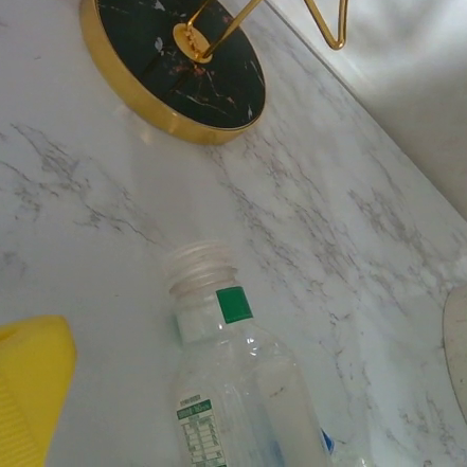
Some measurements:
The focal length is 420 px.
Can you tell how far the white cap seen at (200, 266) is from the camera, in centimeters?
Around 22.6 cm.
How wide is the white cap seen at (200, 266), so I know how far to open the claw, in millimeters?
Around 24 mm.
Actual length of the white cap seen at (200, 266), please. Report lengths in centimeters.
Around 3.7 cm.
